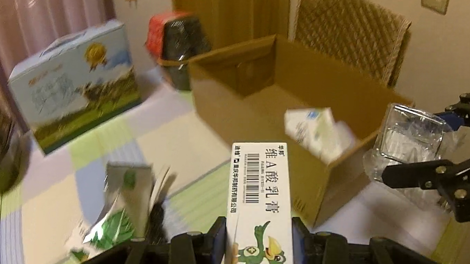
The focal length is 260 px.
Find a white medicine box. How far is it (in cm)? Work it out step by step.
Pixel: (260, 202)
Edges: (227, 217), (291, 217)
Size in the image = 291 - 227 = 64 px
Actual size ≈ 3.8 cm
Distance from the camera = focal length · actual size / size in the image = 260 · 3.8 / 64 = 15.4 cm
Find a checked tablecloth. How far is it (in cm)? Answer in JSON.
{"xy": [59, 202], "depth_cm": 34.1}
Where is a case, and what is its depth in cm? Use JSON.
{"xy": [410, 133], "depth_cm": 18.5}
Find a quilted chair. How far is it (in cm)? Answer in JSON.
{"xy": [352, 33], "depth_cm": 70.8}
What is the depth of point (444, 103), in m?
0.66
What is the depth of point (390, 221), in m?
0.34
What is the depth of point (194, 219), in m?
0.34
